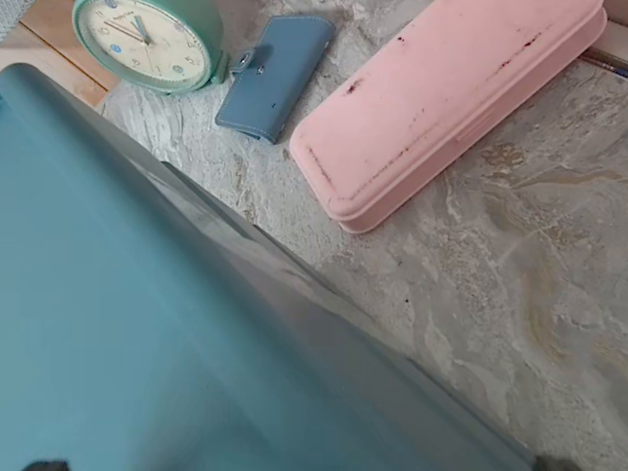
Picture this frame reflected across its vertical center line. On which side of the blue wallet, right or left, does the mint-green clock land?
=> right
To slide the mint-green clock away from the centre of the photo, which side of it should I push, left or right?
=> right
